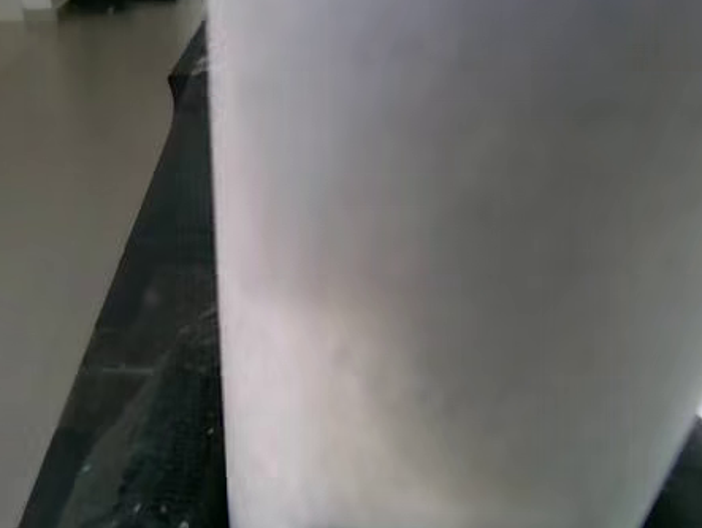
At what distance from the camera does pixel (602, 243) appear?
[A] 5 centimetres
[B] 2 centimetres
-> [A] 5 centimetres
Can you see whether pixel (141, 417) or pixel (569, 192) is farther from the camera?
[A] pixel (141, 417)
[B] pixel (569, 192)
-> [A] pixel (141, 417)
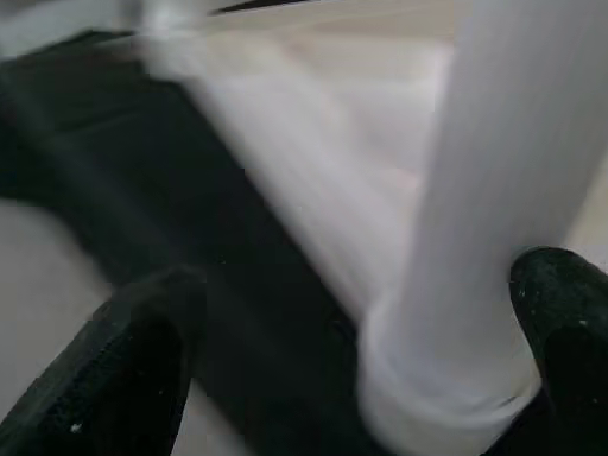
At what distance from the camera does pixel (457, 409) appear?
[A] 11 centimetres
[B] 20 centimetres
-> [A] 11 centimetres
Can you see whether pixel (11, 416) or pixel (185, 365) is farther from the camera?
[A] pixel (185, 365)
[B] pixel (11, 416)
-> [A] pixel (185, 365)
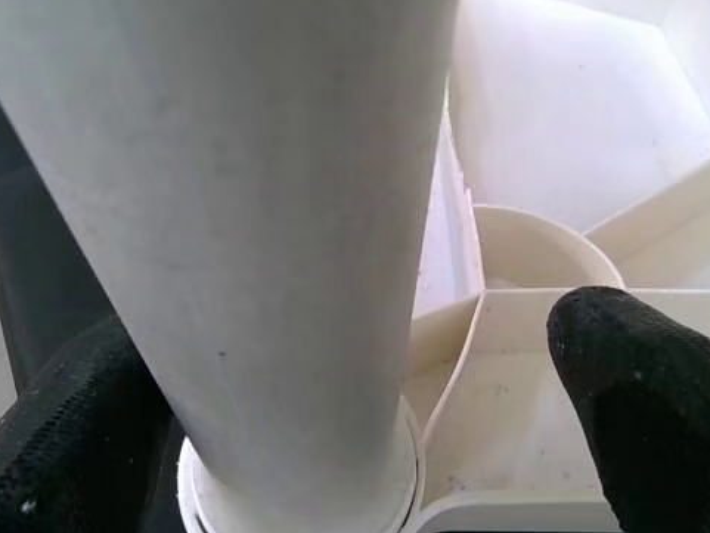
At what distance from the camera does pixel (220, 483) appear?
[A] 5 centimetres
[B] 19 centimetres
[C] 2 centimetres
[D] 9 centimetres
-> [D] 9 centimetres
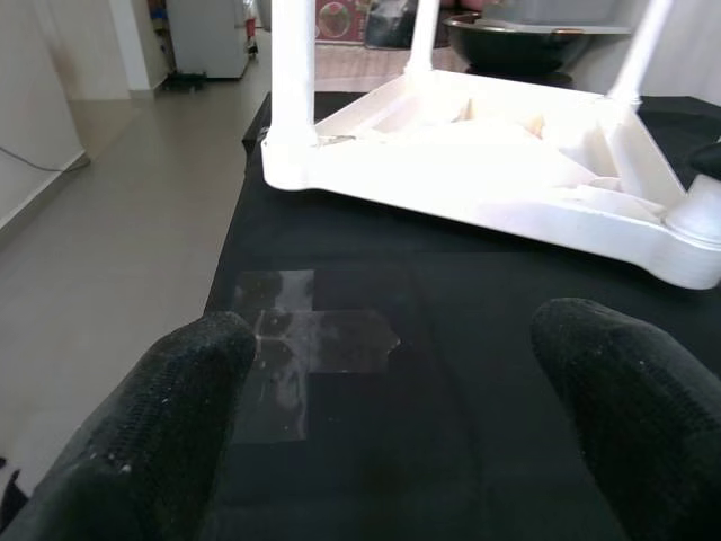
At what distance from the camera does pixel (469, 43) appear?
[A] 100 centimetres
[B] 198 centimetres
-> [A] 100 centimetres
